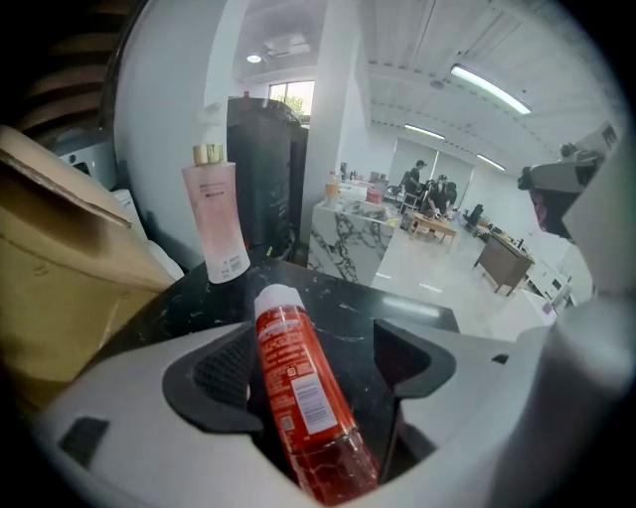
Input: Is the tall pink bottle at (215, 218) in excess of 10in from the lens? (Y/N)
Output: N
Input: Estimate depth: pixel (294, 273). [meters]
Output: 0.276m
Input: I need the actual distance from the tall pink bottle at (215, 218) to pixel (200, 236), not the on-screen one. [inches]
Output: 1.5in
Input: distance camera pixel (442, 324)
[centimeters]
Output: 19.5cm
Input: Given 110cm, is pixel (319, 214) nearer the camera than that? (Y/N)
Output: Y
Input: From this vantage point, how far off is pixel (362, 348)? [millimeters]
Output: 168mm
